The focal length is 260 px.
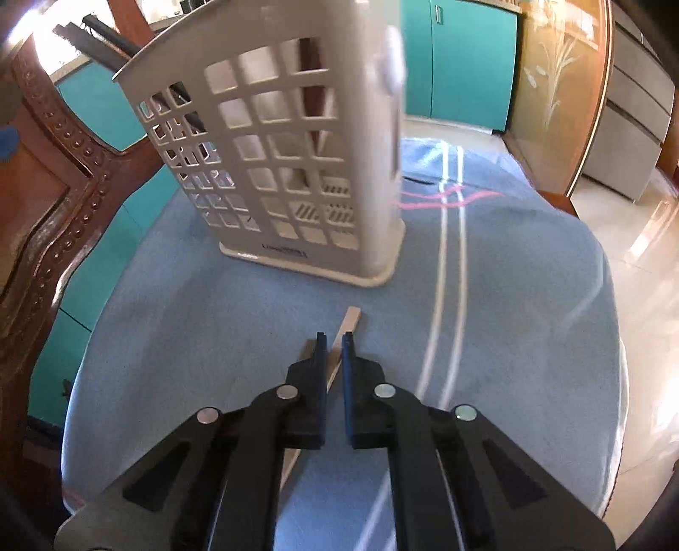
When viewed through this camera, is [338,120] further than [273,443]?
Yes

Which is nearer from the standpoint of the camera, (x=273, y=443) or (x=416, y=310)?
(x=273, y=443)

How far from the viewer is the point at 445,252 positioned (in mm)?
159

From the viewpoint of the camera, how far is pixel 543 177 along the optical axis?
2.318ft

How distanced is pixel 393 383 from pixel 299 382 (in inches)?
2.22

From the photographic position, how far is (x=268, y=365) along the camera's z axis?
136mm

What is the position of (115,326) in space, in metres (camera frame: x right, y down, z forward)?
(-0.184, 0.043, 0.156)

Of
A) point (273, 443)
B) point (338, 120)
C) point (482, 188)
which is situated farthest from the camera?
point (482, 188)

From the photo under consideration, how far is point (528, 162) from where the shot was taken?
84.2 centimetres

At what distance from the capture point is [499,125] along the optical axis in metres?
1.05

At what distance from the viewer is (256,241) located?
0.16 m

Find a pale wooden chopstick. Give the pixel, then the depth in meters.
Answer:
(352,321), 0.143 meters

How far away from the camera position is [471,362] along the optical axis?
0.383ft

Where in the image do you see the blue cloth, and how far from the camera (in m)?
(191, 339), 0.152 m

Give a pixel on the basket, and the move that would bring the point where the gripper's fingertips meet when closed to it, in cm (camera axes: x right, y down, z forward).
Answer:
[296, 169], offset (-1.8, -8.3, -2.2)

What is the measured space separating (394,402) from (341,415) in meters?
0.06

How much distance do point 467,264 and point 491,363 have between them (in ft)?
0.21

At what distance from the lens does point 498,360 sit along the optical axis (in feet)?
0.37

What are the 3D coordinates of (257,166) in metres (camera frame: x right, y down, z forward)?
(-0.036, -0.049, 0.107)

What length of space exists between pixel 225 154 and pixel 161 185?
0.554 ft
